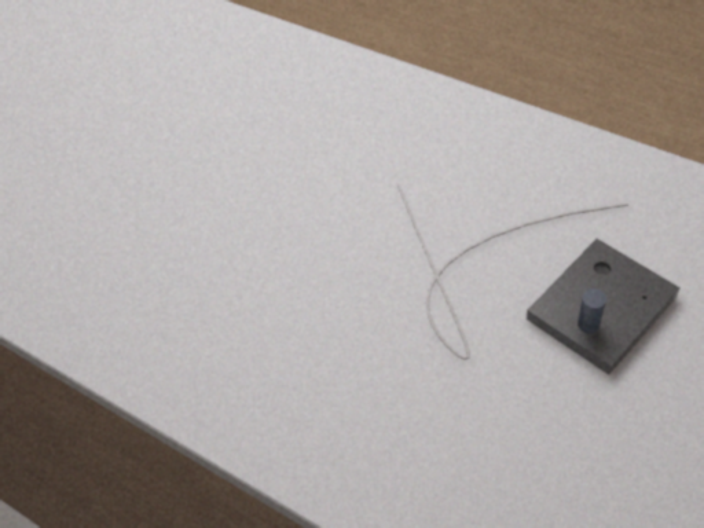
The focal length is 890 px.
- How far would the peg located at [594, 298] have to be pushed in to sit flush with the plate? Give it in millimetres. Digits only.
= 47
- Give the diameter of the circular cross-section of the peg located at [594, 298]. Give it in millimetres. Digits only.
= 23
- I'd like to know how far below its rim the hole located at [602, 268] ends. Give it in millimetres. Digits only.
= 8
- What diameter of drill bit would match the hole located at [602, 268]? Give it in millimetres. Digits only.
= 19
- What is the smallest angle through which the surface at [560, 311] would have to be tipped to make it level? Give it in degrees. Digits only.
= 0
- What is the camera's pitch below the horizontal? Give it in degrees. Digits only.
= 53
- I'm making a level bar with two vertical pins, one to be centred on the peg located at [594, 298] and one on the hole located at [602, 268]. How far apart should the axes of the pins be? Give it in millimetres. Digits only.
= 73
